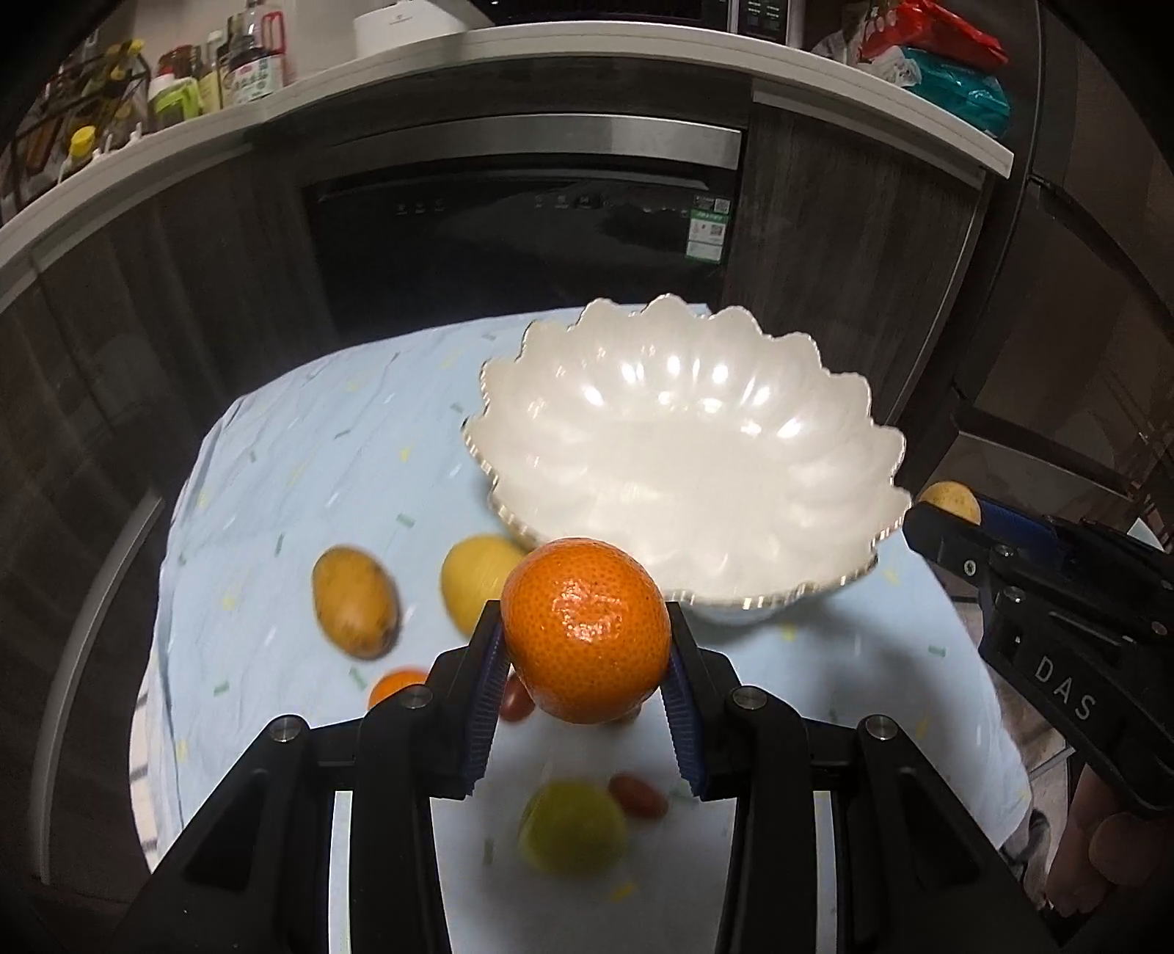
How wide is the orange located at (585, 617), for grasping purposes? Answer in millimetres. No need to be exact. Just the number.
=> 35
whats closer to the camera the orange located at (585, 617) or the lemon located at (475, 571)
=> orange
